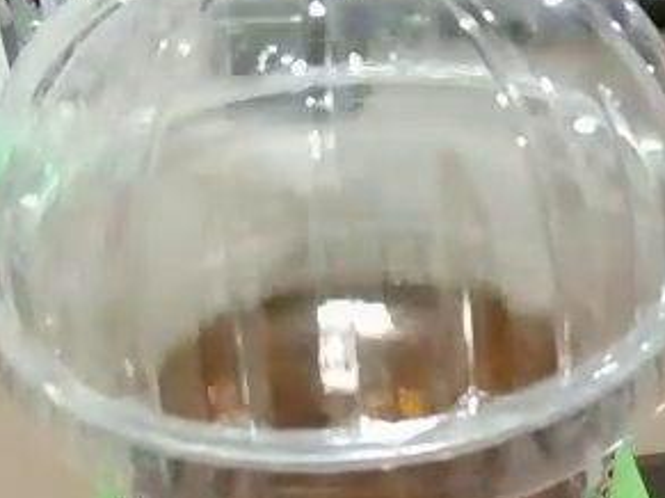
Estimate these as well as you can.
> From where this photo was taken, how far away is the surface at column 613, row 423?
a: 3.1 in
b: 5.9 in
a
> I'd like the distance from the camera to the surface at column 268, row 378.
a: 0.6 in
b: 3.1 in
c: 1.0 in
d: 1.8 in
b
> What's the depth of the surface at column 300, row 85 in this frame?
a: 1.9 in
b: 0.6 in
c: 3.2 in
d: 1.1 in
c
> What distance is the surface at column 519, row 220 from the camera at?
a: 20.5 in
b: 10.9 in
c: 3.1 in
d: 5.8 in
c
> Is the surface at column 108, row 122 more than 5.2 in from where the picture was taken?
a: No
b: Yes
a
